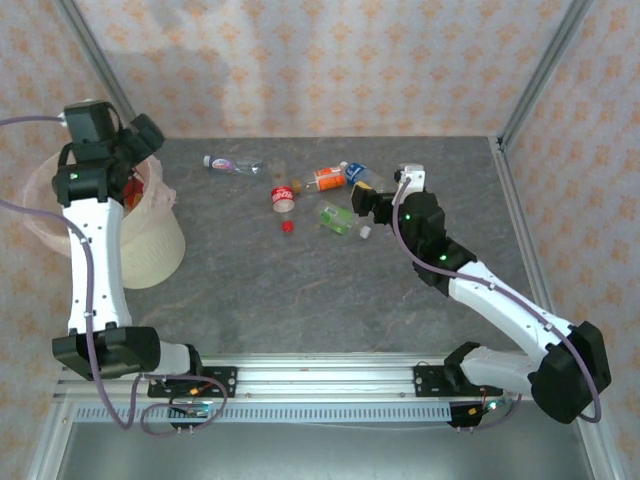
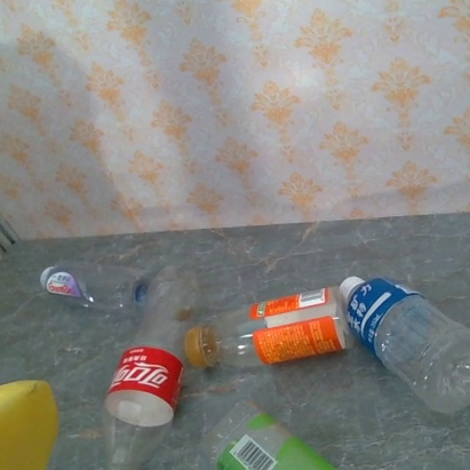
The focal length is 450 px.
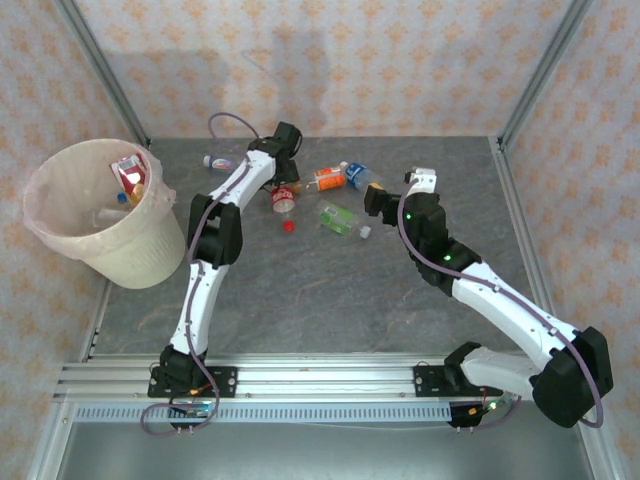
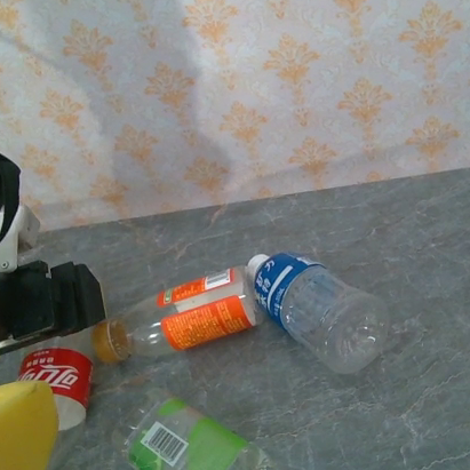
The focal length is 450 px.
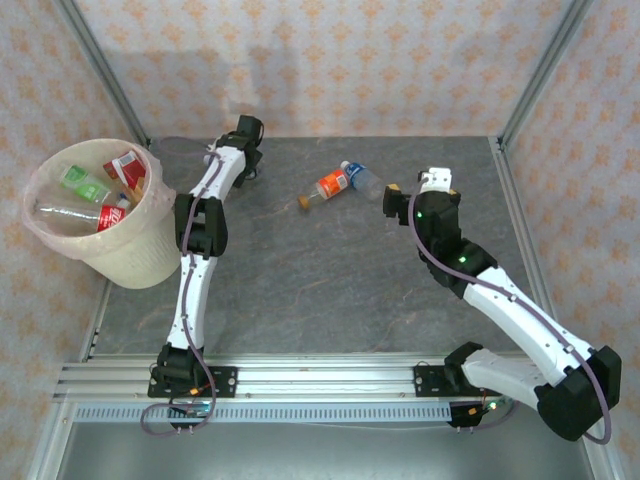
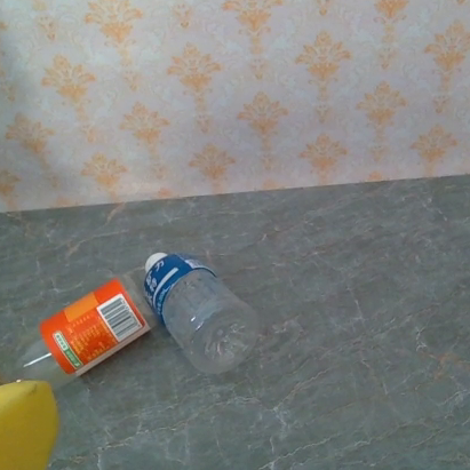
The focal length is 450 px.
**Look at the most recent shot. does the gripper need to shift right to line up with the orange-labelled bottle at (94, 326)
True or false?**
False.

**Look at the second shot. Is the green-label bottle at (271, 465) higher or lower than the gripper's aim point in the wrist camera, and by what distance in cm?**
In tool coordinates, the vertical delta from the gripper's pointing axis to the green-label bottle at (271, 465) is 20.1 centimeters down.

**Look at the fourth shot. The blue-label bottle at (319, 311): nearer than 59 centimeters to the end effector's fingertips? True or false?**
True.

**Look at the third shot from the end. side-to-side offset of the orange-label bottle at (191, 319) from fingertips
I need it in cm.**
To line the gripper up with the orange-label bottle at (191, 319), it needs to move 7.4 centimeters to the left.

